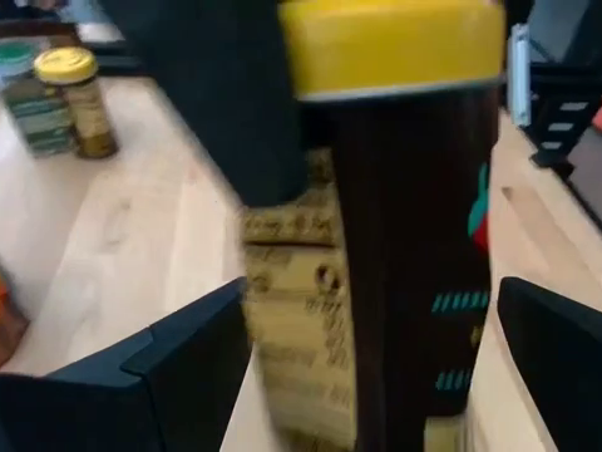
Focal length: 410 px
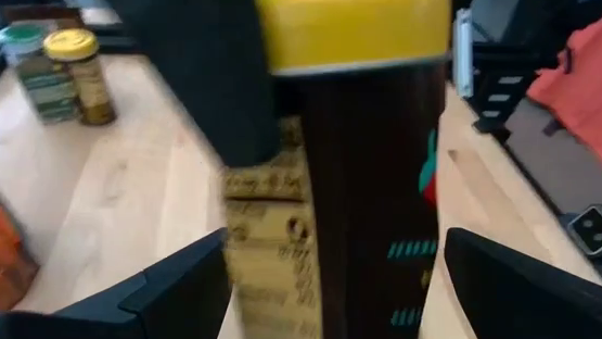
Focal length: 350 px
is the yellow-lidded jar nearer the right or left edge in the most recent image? left
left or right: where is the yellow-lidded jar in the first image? left
